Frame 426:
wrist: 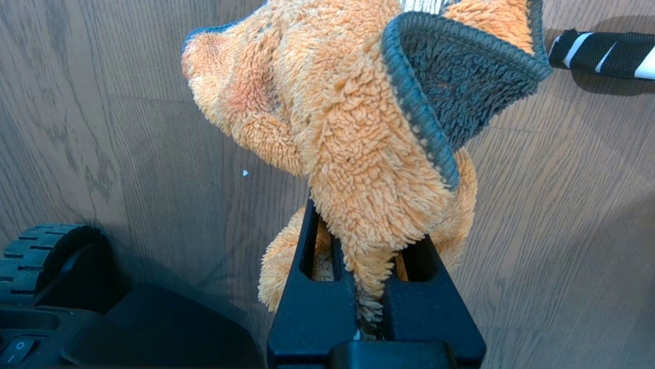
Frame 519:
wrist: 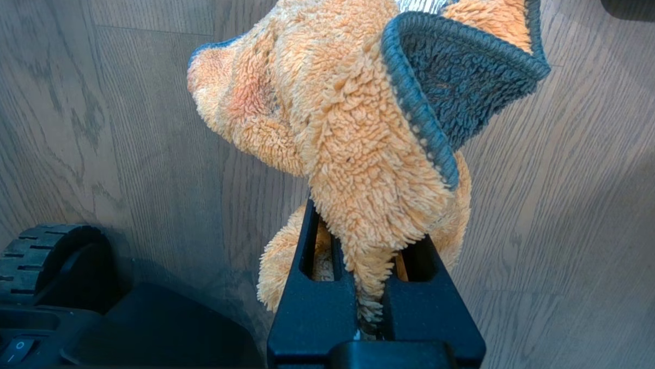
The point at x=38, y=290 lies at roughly 360 millimetres from the camera.
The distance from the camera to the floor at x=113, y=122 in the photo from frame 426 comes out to 410 millimetres.
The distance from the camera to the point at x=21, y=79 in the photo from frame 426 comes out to 390 millimetres.
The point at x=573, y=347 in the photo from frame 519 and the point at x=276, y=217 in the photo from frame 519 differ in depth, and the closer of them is the point at x=276, y=217 in the photo from frame 519.
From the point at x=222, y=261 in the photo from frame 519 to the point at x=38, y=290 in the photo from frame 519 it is 200 millimetres.
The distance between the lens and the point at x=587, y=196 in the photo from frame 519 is 442 millimetres.
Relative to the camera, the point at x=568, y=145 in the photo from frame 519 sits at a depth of 416 millimetres.
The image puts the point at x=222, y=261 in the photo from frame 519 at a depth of 485 millimetres.
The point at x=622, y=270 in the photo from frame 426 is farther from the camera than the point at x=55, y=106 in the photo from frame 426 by 88 millimetres.
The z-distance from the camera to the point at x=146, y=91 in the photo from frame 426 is 394 millimetres.
